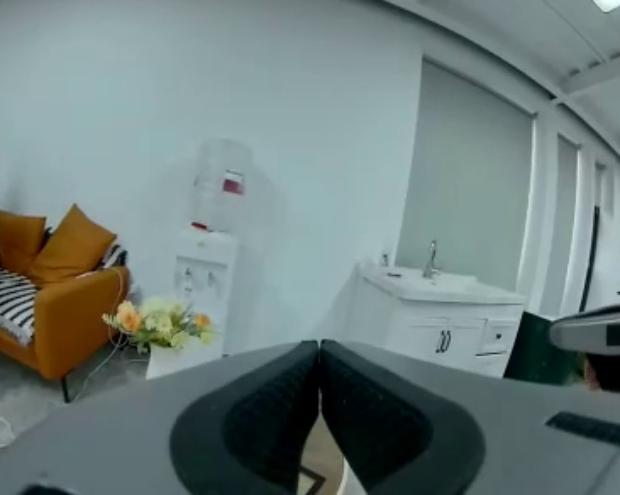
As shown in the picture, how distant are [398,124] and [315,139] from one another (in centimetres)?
59.2

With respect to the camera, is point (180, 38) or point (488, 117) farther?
point (488, 117)

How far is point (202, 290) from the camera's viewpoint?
3.864 feet

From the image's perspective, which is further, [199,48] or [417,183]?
[417,183]

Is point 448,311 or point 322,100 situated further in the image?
point 322,100

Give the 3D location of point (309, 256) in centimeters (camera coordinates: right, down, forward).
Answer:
(-0.5, 5.8, 155.1)

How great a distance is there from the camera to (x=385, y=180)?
1.567 meters

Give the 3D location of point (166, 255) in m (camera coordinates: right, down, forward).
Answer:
(-0.845, 0.060, 1.418)

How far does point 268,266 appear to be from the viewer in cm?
152.1

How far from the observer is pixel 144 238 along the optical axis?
1.382 meters

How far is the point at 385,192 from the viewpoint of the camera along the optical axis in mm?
1578

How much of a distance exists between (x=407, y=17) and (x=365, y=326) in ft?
7.373

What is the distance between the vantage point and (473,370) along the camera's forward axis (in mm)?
1324

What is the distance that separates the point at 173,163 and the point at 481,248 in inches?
93.46

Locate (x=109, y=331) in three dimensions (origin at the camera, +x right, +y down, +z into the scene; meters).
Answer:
(-1.100, 0.491, 1.203)

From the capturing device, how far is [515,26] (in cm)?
124.8

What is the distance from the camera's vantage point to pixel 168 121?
130.5 centimetres

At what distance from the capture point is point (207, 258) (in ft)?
3.765

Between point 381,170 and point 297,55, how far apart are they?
939 mm

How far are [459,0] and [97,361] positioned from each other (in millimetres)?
3434

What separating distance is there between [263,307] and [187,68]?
156.3 cm
